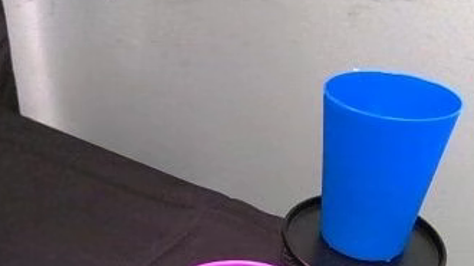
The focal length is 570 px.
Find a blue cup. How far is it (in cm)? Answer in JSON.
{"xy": [389, 122], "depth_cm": 23.8}
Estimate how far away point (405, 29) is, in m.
0.650
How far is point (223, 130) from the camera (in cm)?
86.0
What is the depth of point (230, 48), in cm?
79.3
